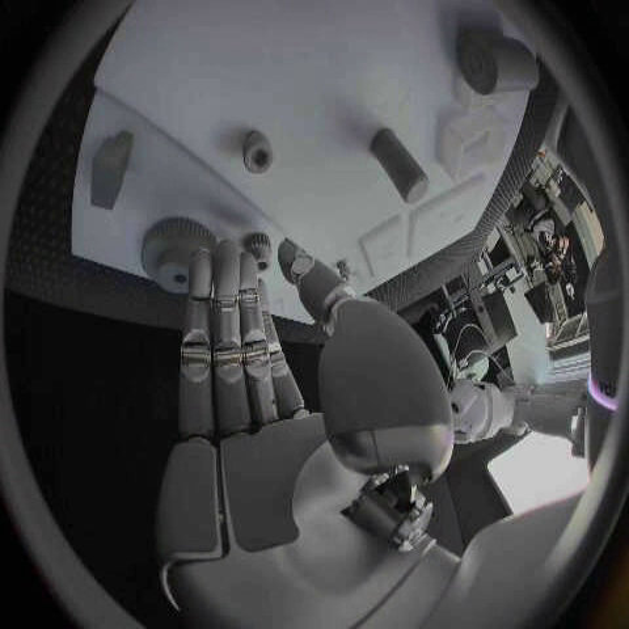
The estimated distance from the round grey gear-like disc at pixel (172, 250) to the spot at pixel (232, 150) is 7 cm.
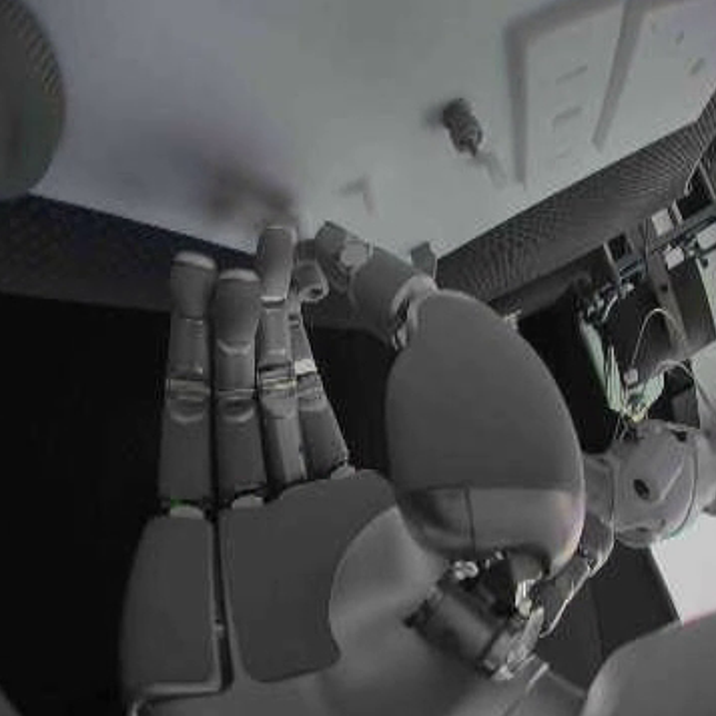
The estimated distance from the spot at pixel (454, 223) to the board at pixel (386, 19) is 16 cm.
